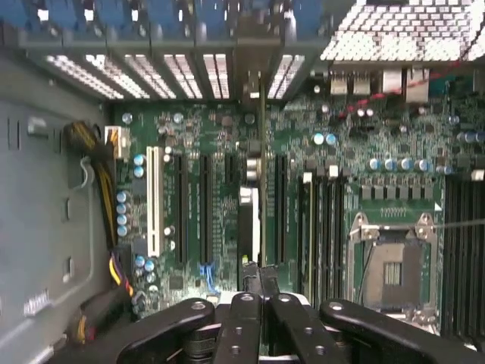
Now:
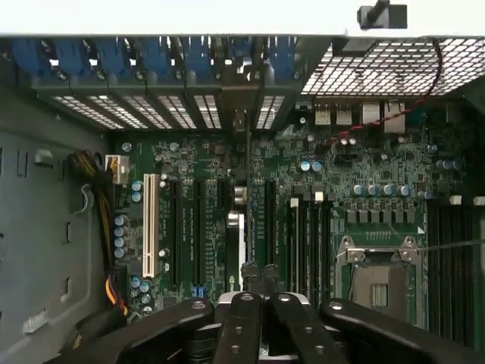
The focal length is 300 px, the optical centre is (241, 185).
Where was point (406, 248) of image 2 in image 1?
[422, 225]
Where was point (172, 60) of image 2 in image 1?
[180, 12]
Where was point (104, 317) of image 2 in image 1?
[108, 298]
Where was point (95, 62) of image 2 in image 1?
[90, 14]
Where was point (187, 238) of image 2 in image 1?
[193, 215]
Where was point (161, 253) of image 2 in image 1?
[167, 231]
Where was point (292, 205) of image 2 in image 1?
[305, 181]
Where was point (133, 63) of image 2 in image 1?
[135, 17]
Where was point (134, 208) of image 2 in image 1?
[137, 183]
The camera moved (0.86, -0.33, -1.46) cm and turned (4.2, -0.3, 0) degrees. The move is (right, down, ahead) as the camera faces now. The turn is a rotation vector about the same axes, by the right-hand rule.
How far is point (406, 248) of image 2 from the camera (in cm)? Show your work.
In image 1: (422, 225)
Lens distortion: small
Corrected for the turn = (422, 225) rotated by (-4.2, 0.3, 0) degrees = (426, 248)
Shift in x = 426 - 406 = 20 px
Pixels from centre = 426 - 241 = 185 px
Depth = (focal length · move right - pixels from centre · move ahead) / shift = (300 · 0.86 - 185 · (-1.46)) / 20 = (258 - (-270.1)) / 20 = 528.1 / 20 = 26.4 cm
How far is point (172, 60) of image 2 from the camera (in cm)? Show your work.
In image 1: (180, 12)
Lens distortion: small
Corrected for the turn = (180, 12) rotated by (-4.2, 0.3, 0) degrees = (184, 40)
Shift in y = 40 - 60 = -20 px
Pixels from centre = 40 - 185 = -145 px
Depth = (focal length · move down - pixels from centre · move ahead) / shift = (300 · (-0.33) - (-145) · (-1.46)) / (-20) = (-99 - 211.7) / (-20) = -310.7 / (-20) = 15.5 cm
